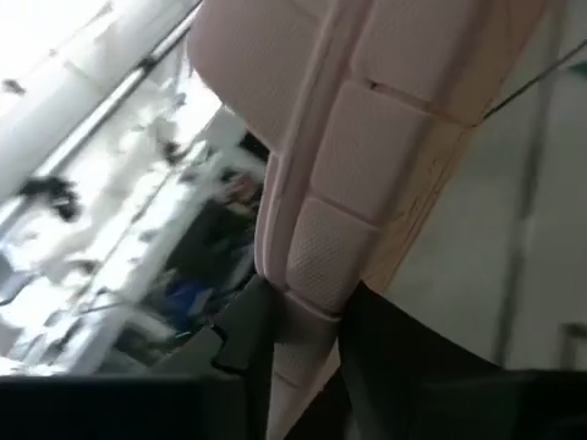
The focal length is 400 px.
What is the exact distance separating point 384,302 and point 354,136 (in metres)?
0.04

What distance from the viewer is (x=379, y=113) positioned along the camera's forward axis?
7.3 centimetres

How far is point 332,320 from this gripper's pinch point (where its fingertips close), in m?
0.02

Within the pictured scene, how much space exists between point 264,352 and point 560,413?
5.5cm

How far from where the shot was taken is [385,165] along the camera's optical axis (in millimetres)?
75

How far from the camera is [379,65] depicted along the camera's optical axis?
0.231 ft

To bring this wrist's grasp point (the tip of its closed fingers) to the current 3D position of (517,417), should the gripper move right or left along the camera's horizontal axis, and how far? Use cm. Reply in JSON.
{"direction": "right", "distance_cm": 2.0}

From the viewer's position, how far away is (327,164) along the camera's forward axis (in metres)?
0.08

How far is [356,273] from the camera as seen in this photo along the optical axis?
8.5 cm

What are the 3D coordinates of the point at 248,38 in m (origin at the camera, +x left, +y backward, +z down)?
(0.009, -0.081, -0.037)

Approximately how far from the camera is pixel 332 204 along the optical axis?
0.08 m

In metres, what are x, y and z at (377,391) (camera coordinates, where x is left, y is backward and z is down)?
(-0.016, -0.077, 0.033)

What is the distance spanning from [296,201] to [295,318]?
2.8cm

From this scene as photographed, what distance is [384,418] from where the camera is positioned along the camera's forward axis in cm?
7.4

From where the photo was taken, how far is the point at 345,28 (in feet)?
0.23

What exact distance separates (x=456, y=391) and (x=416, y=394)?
0.01m

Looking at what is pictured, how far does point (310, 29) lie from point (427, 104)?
2.7 centimetres

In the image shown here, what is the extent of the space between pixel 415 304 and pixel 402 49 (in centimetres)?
265.8

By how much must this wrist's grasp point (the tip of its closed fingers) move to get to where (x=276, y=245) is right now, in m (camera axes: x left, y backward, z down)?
(0.007, 0.021, -0.015)

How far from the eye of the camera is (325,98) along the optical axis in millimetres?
76

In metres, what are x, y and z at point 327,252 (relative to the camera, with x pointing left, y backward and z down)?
(-0.007, -0.085, 0.007)
